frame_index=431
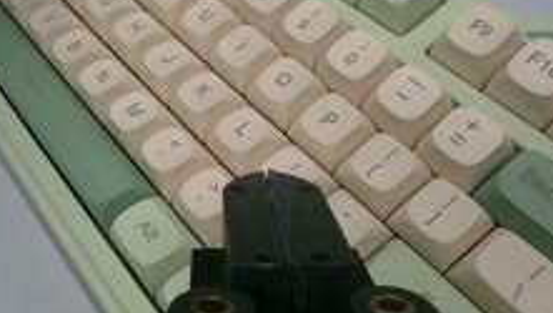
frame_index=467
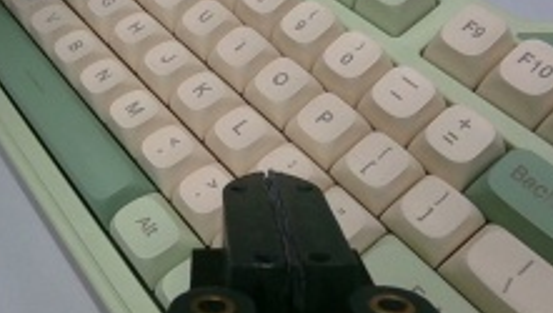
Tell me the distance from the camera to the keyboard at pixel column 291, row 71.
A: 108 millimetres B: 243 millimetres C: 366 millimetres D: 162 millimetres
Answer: D
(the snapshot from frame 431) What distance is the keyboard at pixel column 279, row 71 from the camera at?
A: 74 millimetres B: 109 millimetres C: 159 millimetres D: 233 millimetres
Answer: C
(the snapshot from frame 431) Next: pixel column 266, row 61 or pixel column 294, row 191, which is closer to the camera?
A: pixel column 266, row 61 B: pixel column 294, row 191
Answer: B
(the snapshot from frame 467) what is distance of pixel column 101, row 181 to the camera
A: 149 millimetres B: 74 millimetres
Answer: A
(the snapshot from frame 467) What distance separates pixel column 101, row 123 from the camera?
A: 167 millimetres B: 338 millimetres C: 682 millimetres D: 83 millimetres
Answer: A
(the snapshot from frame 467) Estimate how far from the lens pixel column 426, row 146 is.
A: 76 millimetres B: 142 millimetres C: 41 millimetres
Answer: B
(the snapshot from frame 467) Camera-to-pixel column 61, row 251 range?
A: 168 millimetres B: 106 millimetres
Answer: A
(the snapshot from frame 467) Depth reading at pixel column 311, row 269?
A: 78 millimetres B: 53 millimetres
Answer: A
